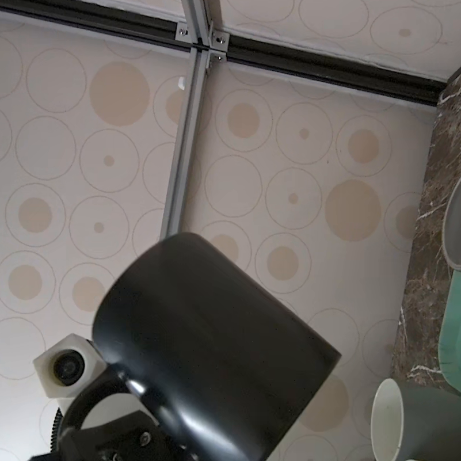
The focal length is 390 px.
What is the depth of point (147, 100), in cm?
68.5
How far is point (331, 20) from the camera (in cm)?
58.4
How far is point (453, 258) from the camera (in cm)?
27.9
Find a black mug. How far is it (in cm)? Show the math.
Position in the image: (205, 347)
Endpoints: (99, 307), (279, 441)
Size in the image = √((279 − 99)² + (441 − 307)²) = 224 px
Physical size ≈ 9.9 cm
Depth = focal length × physical size ÷ size in the image = 390 × 9.9 ÷ 224 = 17.2 cm
